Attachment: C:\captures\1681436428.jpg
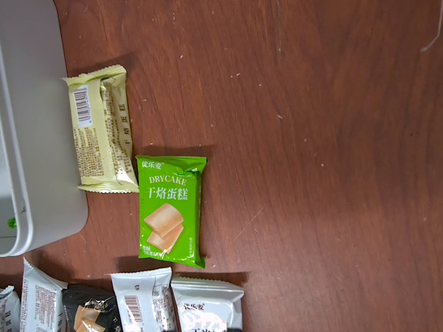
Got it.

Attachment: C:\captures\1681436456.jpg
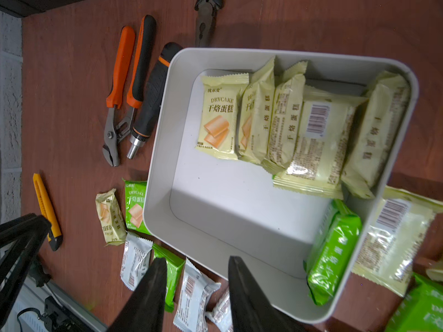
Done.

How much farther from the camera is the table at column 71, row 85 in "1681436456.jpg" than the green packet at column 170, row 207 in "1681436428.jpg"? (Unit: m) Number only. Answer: 0.187
